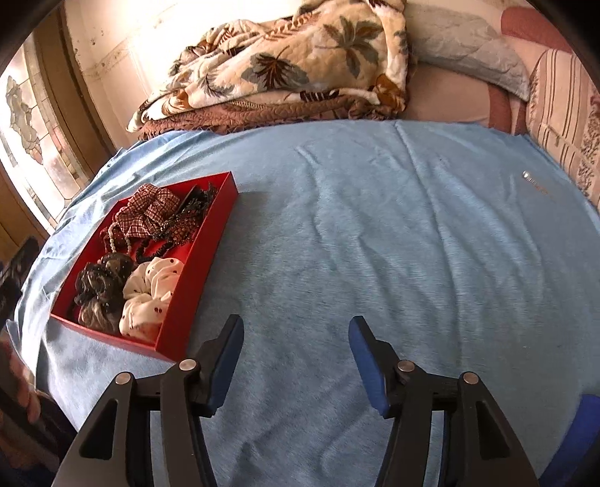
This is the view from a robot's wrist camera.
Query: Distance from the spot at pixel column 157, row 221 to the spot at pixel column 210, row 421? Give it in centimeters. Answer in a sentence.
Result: Measured point to point, the spot at pixel column 210, row 421 and the spot at pixel column 157, row 221 are 25 centimeters apart.
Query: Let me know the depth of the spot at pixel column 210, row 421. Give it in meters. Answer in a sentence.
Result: The spot at pixel column 210, row 421 lies at roughly 0.12 meters from the camera.
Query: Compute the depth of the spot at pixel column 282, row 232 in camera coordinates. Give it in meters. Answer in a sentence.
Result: The spot at pixel column 282, row 232 lies at roughly 0.24 meters from the camera.
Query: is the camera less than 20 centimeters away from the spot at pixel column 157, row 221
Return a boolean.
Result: False
